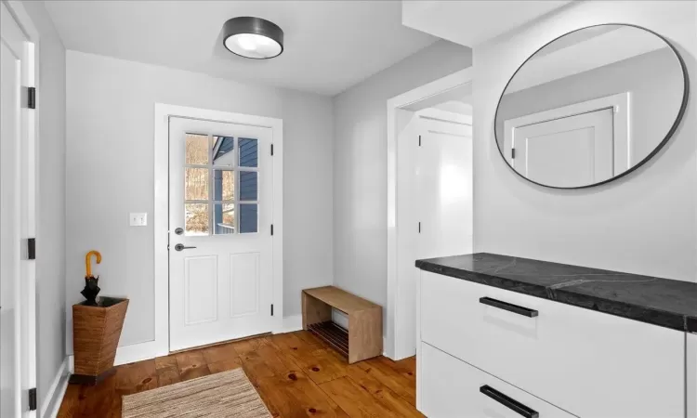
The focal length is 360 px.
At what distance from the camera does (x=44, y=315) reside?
6.61ft

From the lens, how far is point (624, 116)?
4.41 feet

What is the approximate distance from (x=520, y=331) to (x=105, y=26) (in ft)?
9.58

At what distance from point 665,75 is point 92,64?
3490mm

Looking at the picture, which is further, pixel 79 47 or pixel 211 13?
pixel 79 47

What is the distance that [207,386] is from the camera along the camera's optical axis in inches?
96.9

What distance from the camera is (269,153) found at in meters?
3.48

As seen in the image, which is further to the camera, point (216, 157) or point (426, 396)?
point (216, 157)

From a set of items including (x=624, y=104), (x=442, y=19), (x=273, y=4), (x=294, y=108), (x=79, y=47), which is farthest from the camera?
(x=294, y=108)

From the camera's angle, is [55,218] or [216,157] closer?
[55,218]

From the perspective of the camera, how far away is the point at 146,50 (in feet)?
8.87

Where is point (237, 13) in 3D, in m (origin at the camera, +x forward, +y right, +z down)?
(2.17, -0.67, -1.18)

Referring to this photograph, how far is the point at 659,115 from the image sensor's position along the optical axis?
1.25 metres

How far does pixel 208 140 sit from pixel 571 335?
3036 millimetres

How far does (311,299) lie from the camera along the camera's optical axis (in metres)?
3.64

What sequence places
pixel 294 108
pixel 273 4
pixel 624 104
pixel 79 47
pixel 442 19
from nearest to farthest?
pixel 624 104 → pixel 442 19 → pixel 273 4 → pixel 79 47 → pixel 294 108

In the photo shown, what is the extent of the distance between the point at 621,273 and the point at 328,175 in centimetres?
283

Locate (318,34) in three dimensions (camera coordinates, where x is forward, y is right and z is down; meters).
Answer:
(2.45, -0.21, -1.19)

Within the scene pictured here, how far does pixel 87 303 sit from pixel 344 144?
251 cm

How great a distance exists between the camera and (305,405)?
2254 mm

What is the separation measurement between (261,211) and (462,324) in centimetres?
247

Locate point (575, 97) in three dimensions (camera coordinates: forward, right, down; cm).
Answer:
(150, 95, -46)

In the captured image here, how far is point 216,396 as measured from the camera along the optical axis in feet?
7.67
